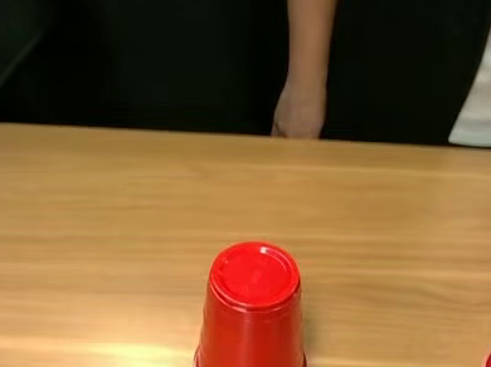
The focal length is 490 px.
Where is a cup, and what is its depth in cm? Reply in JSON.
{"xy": [251, 356], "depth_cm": 34.7}
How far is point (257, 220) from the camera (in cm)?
54.6
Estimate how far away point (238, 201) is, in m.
0.568
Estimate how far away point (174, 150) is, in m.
0.636
